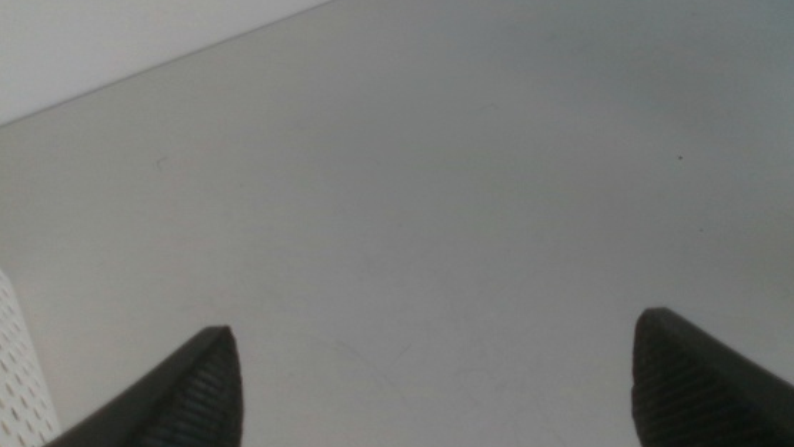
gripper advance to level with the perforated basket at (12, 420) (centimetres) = 18.1
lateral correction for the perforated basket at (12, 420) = left
